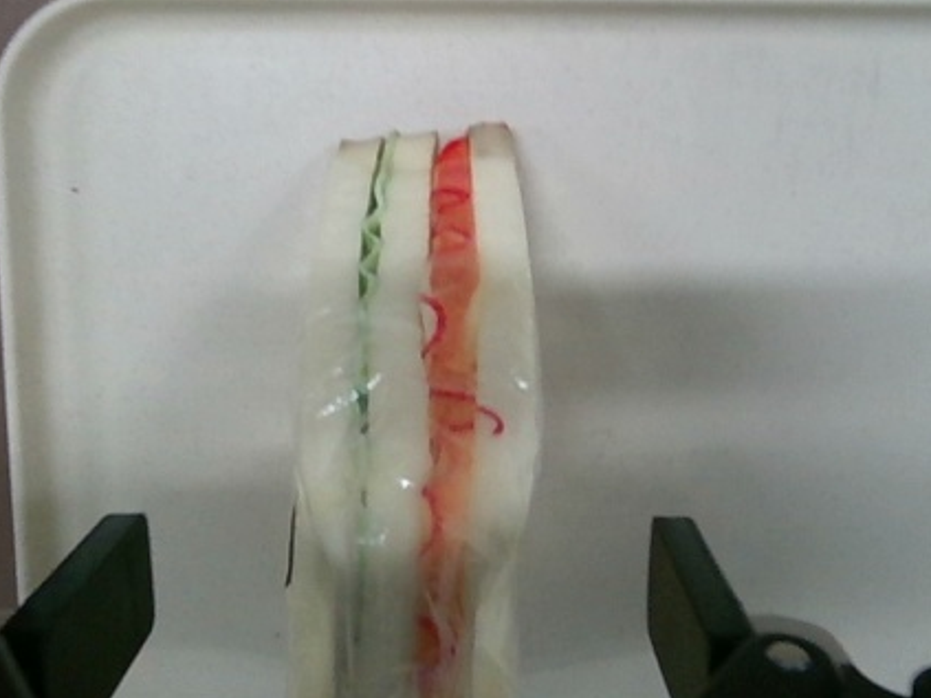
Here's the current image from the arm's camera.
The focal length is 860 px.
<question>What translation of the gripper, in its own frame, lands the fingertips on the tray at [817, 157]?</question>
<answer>10.7 cm right, 6.7 cm up, 8.0 cm forward</answer>
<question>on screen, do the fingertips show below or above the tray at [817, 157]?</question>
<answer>below</answer>
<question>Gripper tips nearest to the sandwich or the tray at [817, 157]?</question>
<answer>sandwich</answer>
